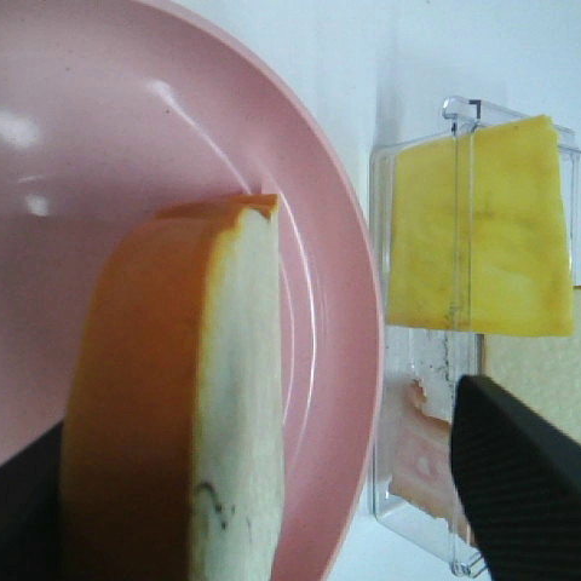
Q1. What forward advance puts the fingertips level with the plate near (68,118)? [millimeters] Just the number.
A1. 64

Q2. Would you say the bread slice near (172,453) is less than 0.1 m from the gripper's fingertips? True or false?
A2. True.

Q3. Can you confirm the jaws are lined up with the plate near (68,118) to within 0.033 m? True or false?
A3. False.

